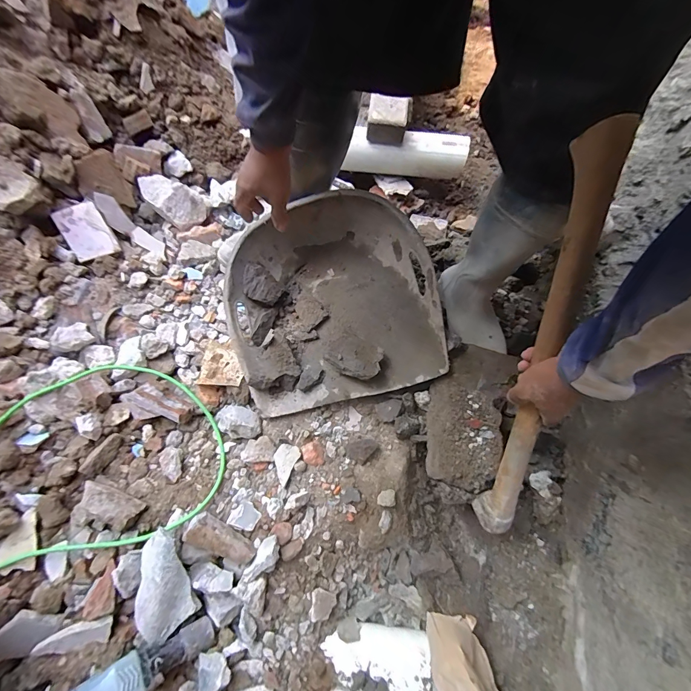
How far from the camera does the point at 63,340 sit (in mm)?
665

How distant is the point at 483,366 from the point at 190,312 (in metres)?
0.624

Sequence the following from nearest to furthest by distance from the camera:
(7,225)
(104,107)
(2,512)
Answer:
(2,512), (7,225), (104,107)

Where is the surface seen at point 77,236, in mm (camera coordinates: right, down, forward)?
(-579, -233, 772)

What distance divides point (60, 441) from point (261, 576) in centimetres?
43.0

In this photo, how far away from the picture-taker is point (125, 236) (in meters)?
0.864

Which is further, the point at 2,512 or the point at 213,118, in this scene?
the point at 213,118

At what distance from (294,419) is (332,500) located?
0.530 ft

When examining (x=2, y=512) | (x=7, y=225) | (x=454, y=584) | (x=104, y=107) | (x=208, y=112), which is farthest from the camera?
(x=208, y=112)

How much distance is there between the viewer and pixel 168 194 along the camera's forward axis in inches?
33.64

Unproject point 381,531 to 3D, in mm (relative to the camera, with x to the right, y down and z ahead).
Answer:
(62, 322, 606)

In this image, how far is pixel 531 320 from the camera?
808mm

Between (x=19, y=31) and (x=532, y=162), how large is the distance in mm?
1163

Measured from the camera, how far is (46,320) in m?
0.690

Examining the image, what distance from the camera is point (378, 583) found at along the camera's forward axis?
643 mm

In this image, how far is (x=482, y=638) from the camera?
601mm

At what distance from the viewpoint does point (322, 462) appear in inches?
25.13

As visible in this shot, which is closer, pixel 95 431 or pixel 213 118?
pixel 95 431

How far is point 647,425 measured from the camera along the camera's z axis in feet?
1.685

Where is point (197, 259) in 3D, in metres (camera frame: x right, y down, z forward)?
(-0.344, -0.197, 0.833)

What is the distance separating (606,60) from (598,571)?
0.666m

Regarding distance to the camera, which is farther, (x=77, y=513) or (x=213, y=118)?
(x=213, y=118)

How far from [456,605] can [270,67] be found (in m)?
0.838
